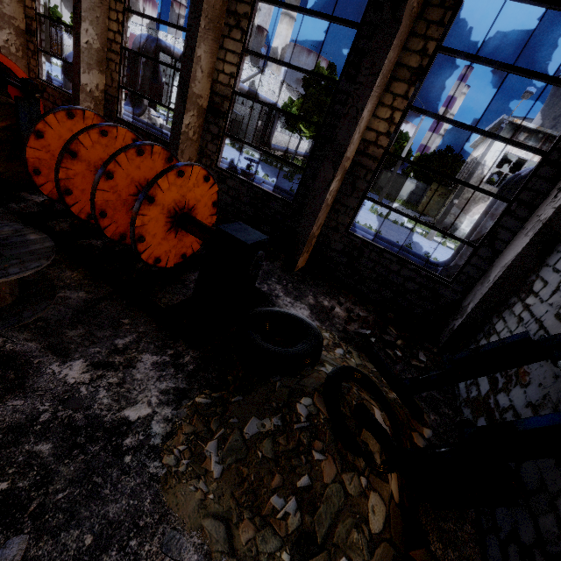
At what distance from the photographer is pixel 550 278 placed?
15.4ft

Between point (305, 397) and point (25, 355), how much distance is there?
3.23 meters

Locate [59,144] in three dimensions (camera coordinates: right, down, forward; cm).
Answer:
(-408, -252, 518)

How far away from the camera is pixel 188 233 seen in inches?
210

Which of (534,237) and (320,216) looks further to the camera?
(320,216)

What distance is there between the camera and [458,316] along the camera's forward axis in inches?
252

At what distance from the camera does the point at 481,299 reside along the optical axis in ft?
19.1

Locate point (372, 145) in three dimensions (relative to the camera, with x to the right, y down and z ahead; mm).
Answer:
(2155, -3165, 6598)

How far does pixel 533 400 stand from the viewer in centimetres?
360

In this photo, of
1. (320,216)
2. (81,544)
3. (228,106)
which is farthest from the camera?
(228,106)

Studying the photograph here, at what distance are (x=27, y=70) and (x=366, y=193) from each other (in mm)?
14242

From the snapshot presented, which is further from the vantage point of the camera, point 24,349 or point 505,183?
point 505,183

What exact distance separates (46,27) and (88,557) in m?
53.6

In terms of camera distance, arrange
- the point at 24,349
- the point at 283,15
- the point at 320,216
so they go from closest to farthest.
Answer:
the point at 24,349 < the point at 320,216 < the point at 283,15

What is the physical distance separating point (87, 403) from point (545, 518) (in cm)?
470

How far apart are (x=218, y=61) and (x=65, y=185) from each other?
5554 mm

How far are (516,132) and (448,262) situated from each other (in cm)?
2005

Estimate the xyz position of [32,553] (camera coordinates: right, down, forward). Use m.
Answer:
(-1.80, 1.99, 2.04)

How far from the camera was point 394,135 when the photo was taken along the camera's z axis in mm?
6367

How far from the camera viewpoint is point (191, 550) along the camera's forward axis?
2.34 meters

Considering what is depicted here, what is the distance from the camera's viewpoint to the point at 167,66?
8375 millimetres

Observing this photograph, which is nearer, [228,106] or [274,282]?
[274,282]

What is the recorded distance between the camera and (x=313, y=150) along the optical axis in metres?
7.23
